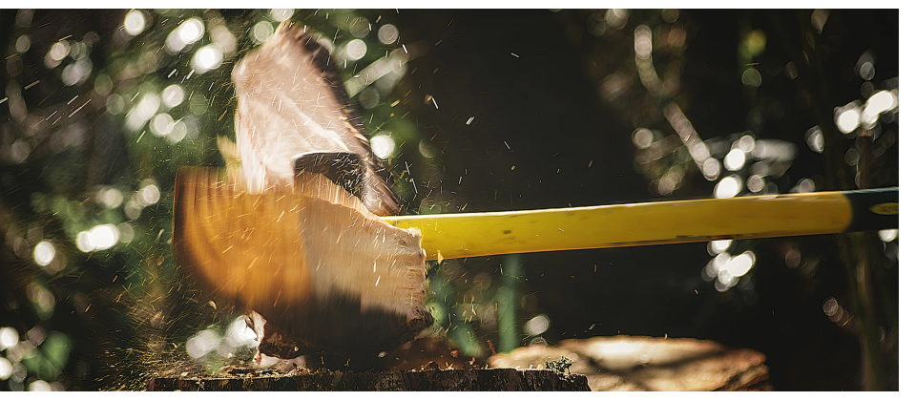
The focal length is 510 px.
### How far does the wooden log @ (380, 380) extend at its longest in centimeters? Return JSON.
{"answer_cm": 40.0}

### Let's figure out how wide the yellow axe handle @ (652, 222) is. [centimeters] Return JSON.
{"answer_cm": 3.9}

